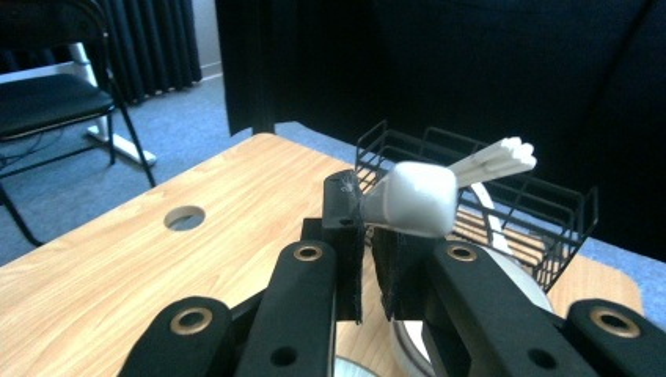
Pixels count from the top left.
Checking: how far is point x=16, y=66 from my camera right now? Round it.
151 cm
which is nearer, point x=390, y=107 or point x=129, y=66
point x=390, y=107
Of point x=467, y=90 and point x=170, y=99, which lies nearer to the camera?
point x=467, y=90
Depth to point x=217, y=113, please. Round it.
205 cm
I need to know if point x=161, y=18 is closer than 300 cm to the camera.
yes
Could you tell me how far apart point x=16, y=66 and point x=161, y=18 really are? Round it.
77 cm
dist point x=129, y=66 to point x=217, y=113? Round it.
53 cm
